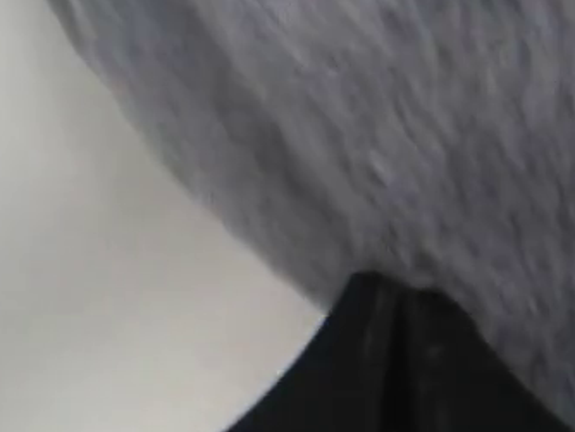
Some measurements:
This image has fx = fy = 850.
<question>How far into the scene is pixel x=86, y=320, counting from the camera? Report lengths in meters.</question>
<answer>0.206 m</answer>
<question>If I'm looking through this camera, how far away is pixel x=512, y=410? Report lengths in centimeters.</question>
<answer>8.1 cm</answer>
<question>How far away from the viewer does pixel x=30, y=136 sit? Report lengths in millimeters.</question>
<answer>193 mm</answer>
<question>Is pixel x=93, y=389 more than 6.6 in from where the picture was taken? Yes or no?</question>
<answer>yes</answer>
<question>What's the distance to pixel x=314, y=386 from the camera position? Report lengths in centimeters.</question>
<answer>8.7 cm</answer>
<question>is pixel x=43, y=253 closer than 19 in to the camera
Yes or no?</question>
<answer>yes</answer>
